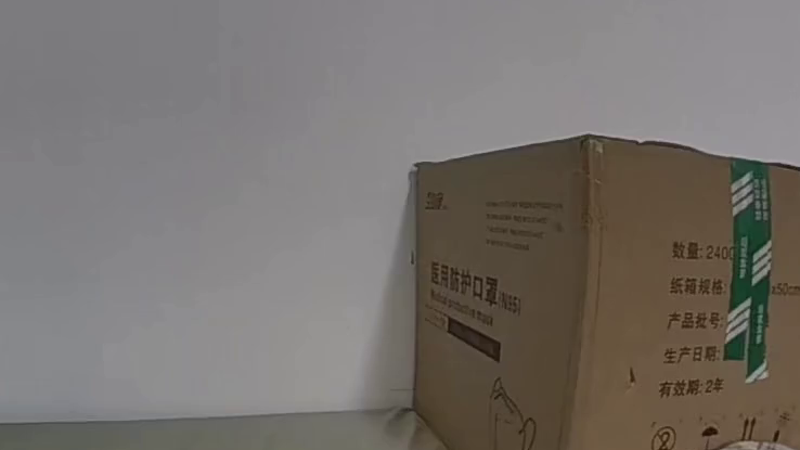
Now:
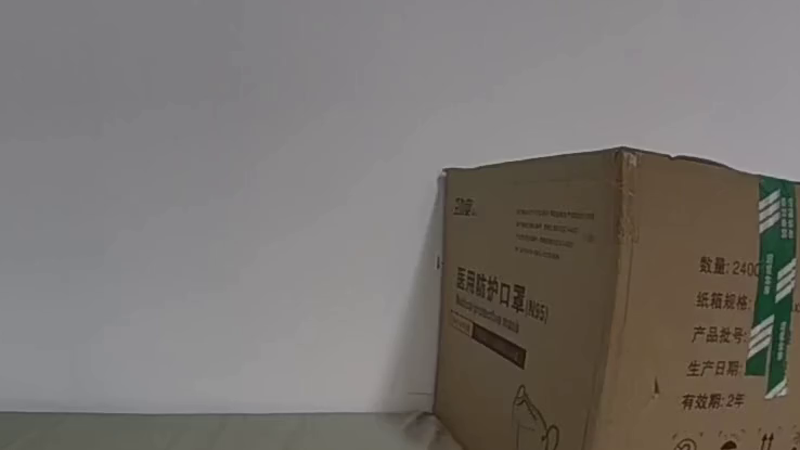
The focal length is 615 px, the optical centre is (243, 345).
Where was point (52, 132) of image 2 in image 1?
[21, 142]
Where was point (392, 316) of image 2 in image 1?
[368, 313]
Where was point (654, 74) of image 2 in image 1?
[624, 61]
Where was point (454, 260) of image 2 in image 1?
[428, 255]
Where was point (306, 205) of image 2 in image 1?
[277, 205]
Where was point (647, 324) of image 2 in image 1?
[620, 313]
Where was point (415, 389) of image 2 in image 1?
[394, 386]
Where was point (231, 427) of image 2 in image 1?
[210, 431]
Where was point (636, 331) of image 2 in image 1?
[609, 320]
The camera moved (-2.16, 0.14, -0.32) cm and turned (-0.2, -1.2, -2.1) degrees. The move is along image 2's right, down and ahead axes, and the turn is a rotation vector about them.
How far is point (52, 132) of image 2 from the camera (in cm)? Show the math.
Match in image 1: (21, 142)
Lens distortion: too large to triangulate
Depth by eye ≈ 112.9 cm
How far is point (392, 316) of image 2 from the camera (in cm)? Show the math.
Match in image 1: (368, 313)
Lens distortion: small
With the camera's turn undone = (368, 313) rotated by (0.2, 1.2, 2.1) degrees = (383, 316)
Disparity in x = 383 - 392 = -9 px, too small to triangulate
Depth by eye ≈ 122.2 cm
